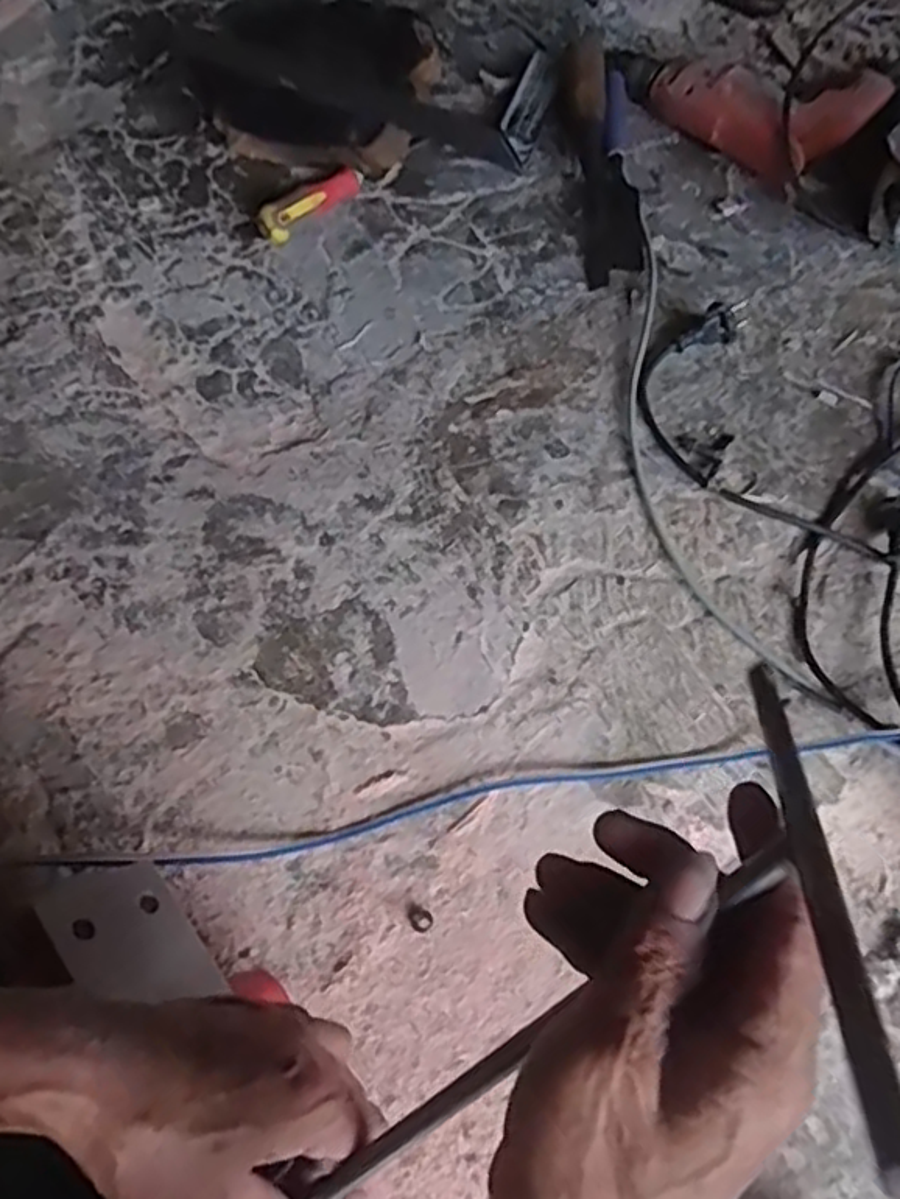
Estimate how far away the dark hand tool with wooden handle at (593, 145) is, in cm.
86.2
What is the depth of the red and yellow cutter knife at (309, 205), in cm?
79.2
